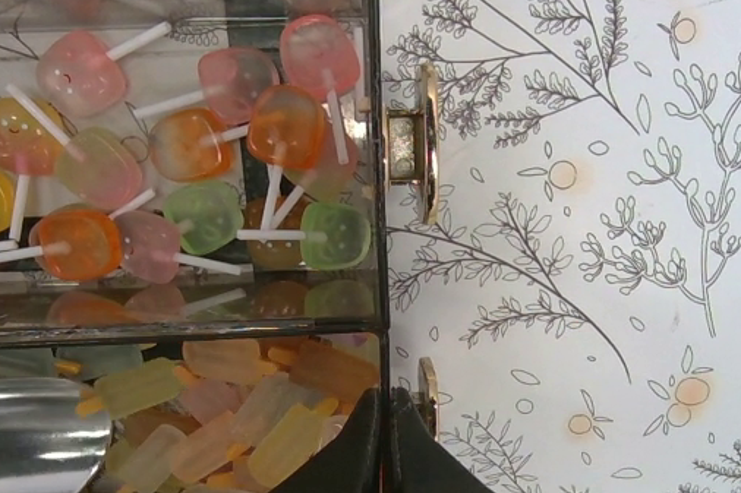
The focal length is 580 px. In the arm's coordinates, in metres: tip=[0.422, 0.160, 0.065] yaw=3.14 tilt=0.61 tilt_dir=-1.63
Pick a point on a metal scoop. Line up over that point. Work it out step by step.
Metal scoop: at (2, 438)
Spot straight below the gripper: (384, 366)
Error right in the image ≈ -0.113 m
Error up in the image ≈ -0.017 m
Image right, in the arm's axes = (cos(yaw), sin(yaw)) = (cos(3.14), sin(3.14)) = (-1.000, 0.002)
Image up, in the arm's axes = (-sin(yaw), cos(yaw)) = (-0.002, -1.000)
Move = error right · image right + error up · image up = -0.113 · (-1.000, 0.002) + (-0.017) · (-0.002, -1.000) = (0.113, 0.017) m
Target = tip + move = (0.422, 0.160) + (0.113, 0.017) = (0.535, 0.177) m
Length of the move = √(0.113² + 0.017²) = 0.114 m
Lined up before moving (within 0.02 m)? 0.114 ≥ 0.02, so no
